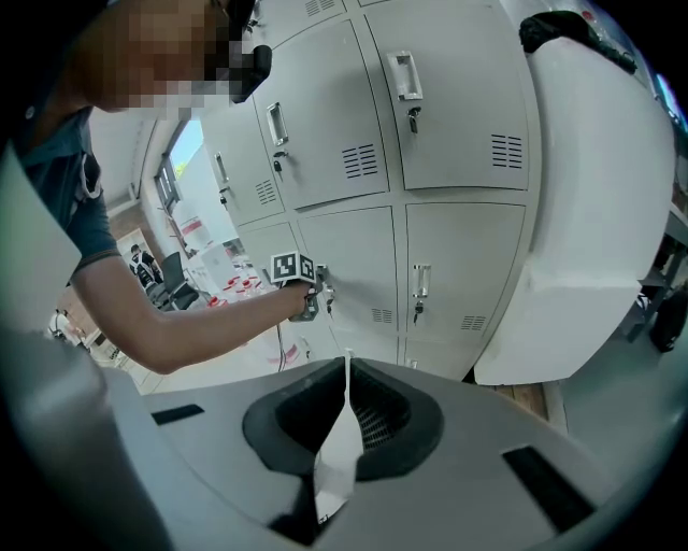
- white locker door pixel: 473,253
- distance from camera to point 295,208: 40.9 cm.
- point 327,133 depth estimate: 28.0 cm.
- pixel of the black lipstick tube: No black lipstick tube in view.
